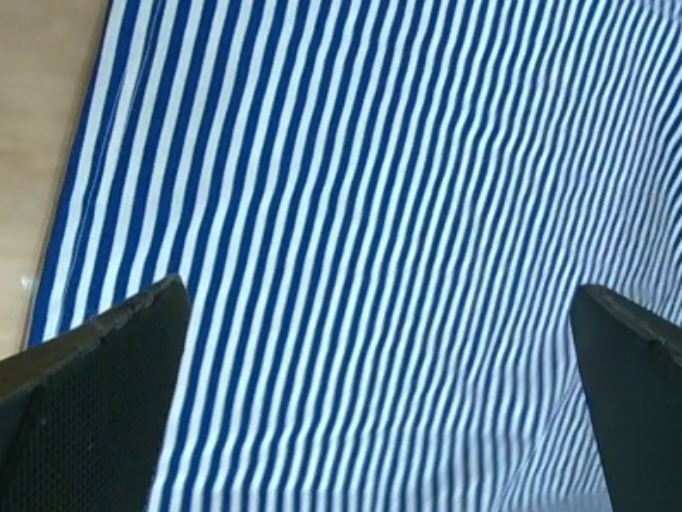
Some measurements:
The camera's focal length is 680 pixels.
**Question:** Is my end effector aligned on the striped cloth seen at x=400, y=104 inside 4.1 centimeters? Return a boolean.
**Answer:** false

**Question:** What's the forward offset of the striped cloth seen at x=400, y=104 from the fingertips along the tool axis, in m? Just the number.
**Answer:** 0.165

